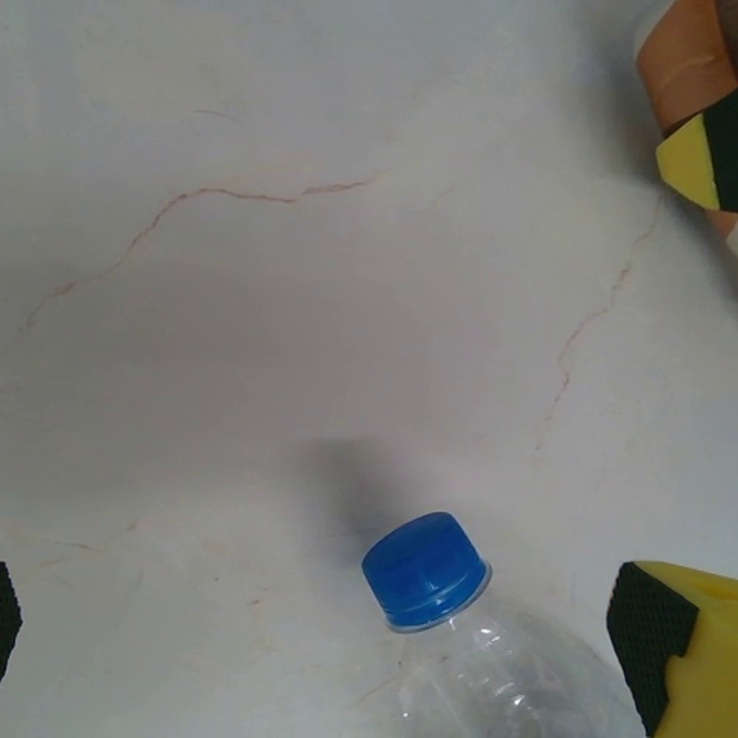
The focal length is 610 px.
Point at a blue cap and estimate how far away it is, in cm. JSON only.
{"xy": [425, 571], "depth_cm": 15.3}
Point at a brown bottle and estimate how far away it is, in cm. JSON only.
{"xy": [706, 79], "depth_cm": 23.1}
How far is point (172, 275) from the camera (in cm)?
18.9
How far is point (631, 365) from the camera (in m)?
0.246
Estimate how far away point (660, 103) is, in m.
0.245
